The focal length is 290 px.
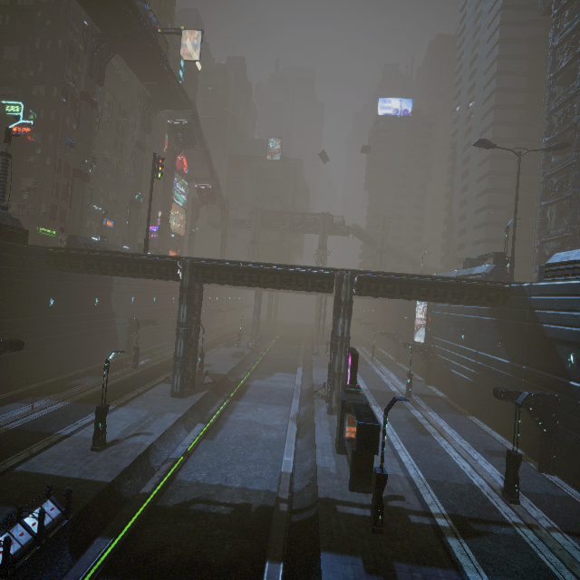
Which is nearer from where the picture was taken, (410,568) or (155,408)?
(410,568)

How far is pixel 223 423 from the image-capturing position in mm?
23375

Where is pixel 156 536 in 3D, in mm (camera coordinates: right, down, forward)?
(-5715, 10558, 12398)

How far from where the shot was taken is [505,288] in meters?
22.8

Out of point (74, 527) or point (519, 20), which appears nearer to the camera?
point (74, 527)

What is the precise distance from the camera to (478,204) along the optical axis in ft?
178

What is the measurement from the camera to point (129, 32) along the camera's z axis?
33281 mm

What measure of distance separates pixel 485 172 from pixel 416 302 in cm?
3026

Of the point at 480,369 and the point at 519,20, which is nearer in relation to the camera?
the point at 480,369

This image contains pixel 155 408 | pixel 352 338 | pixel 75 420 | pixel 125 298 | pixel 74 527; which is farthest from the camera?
pixel 352 338

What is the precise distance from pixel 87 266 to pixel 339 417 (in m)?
24.4

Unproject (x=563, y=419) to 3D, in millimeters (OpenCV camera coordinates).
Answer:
(16459, 7779, 17469)

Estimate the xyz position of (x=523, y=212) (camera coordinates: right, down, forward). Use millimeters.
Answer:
(41064, -13635, 51031)

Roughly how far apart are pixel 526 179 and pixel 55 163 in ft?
239

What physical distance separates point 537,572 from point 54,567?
17.8 m

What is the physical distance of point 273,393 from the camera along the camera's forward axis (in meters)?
31.3

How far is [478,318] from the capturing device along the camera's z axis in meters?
27.0

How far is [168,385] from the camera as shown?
27984 mm

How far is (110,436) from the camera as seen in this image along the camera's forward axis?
18031 mm

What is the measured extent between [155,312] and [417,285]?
37.8m

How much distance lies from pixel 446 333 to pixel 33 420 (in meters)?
38.0

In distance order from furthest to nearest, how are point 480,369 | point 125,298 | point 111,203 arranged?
point 111,203 → point 125,298 → point 480,369

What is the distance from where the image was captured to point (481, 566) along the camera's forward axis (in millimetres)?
11016
